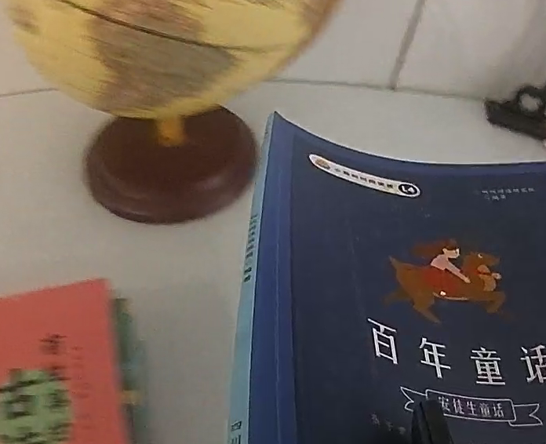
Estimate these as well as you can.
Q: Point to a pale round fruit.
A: I can't spot any pale round fruit.
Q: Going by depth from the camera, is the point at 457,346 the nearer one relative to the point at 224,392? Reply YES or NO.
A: YES
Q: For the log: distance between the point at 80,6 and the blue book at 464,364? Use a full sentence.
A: Going straight from the point at 80,6 to the blue book at 464,364 covers 21.3cm.
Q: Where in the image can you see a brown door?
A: There isn't a brown door in this view.
